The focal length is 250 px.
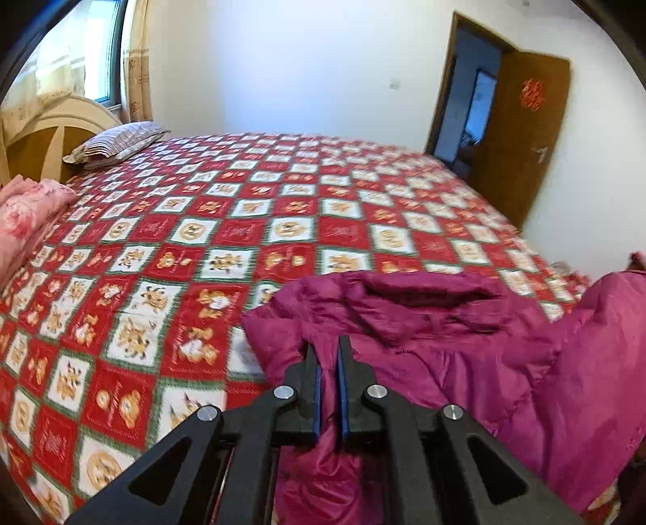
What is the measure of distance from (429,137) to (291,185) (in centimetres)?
208.0

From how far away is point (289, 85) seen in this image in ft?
5.150

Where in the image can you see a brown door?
(521, 137)

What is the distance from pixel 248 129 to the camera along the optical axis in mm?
1790

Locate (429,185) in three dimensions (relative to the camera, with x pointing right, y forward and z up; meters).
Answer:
(0.365, 0.773, 0.325)

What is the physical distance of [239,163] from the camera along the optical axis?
2.342 feet

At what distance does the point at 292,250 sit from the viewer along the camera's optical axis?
1.336 feet

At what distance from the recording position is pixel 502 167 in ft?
6.244

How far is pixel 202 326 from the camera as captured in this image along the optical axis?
28.4 cm

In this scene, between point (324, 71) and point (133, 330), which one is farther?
point (324, 71)

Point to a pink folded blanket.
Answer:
[28,214]

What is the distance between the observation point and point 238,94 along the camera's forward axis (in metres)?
1.555

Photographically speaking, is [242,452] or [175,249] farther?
[175,249]

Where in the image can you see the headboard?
[44, 133]

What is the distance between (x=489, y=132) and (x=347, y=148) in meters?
2.198

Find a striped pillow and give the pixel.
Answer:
(117, 143)

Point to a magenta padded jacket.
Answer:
[444,335]

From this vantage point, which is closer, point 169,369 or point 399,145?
point 169,369

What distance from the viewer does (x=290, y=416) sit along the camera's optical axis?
0.228 feet

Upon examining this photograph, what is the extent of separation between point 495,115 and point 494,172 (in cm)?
67.4

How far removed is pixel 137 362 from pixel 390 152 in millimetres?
1223

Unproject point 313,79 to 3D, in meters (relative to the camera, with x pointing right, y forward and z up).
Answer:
(-0.100, 1.560, 1.627)
